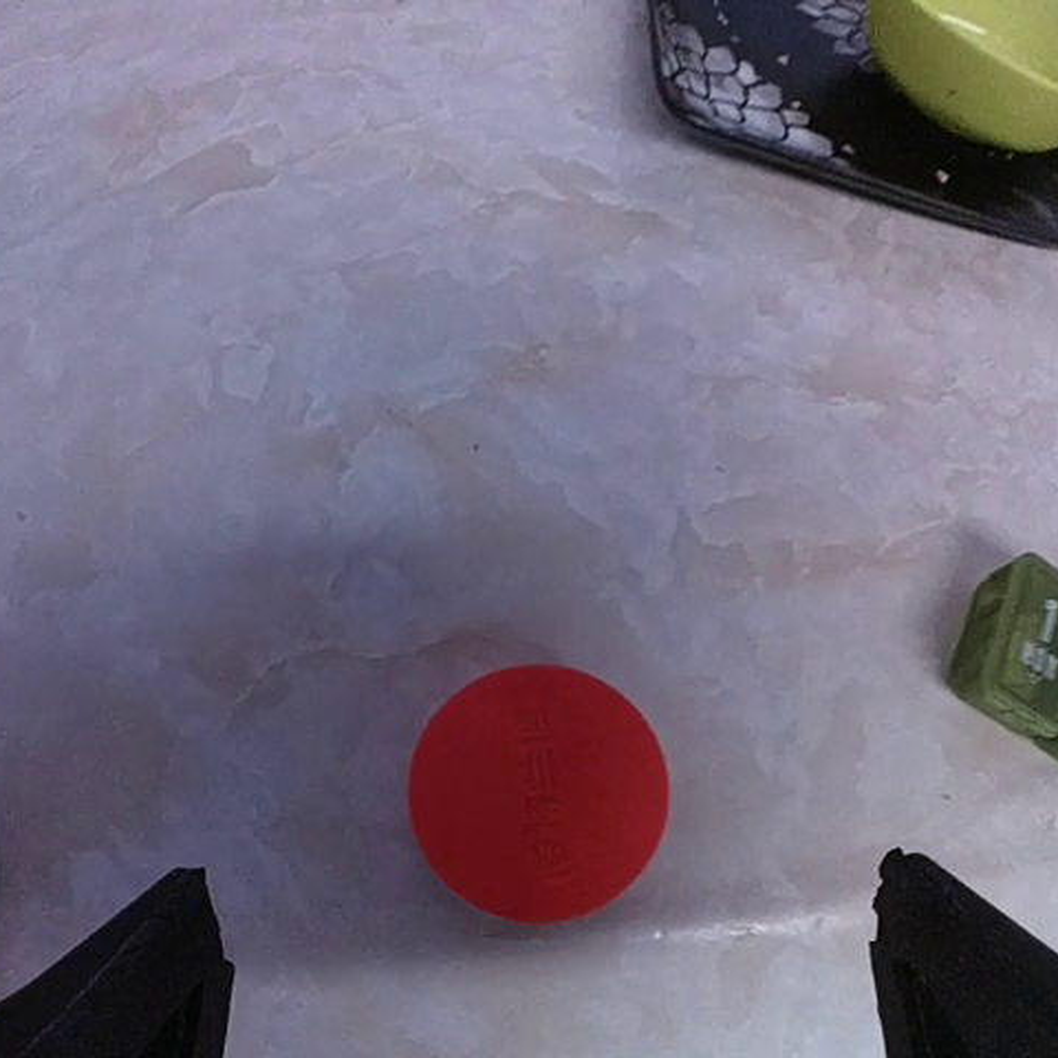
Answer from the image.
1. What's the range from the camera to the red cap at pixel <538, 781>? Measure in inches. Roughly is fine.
6
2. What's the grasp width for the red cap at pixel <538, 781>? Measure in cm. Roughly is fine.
5
